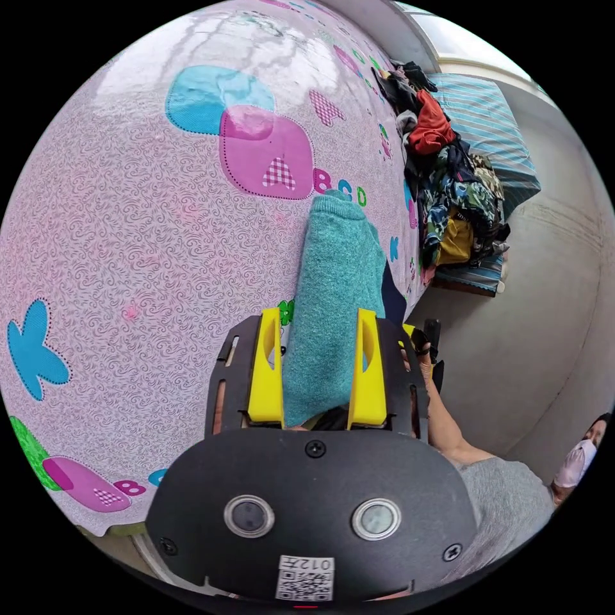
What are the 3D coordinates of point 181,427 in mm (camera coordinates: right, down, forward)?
(-129, 115, 132)

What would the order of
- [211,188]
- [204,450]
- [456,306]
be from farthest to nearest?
1. [456,306]
2. [211,188]
3. [204,450]

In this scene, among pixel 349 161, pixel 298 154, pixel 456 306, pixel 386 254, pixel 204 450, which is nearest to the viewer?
pixel 204 450

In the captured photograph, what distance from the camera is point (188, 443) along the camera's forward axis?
13.7cm

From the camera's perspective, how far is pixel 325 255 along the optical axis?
0.596 ft

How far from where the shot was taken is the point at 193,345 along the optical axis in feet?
0.447

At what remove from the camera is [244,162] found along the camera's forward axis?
0.428 ft

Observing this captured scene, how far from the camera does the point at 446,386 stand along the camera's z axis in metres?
1.641

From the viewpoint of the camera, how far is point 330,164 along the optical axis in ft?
0.698

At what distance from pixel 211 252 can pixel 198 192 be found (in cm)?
5.3

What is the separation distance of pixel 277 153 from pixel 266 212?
0.076 metres

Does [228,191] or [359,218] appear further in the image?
[359,218]

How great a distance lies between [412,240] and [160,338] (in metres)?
0.795

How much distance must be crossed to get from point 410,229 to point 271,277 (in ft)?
2.098

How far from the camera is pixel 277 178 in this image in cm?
16.2

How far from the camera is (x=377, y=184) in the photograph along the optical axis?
0.328 meters

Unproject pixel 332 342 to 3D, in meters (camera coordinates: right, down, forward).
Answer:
(0.025, 0.032, 0.195)

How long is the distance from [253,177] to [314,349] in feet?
0.614

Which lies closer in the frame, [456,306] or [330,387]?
[330,387]

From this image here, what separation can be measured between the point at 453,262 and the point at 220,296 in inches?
51.41

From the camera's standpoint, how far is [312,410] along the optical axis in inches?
8.33

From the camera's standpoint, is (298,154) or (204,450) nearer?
(204,450)

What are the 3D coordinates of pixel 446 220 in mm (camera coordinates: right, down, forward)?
(666, -448, 655)
